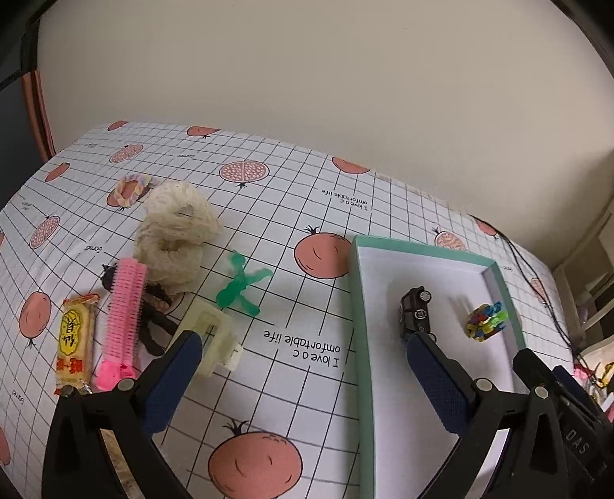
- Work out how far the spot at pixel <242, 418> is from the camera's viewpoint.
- 5.7 in
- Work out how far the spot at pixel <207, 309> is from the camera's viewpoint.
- 6.6 in
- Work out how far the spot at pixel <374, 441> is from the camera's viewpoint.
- 4.8 in
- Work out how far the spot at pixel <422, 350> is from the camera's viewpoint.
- 3.6 in
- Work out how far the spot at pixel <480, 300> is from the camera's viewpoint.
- 10.1 in
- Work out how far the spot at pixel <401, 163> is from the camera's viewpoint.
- 15.9 in
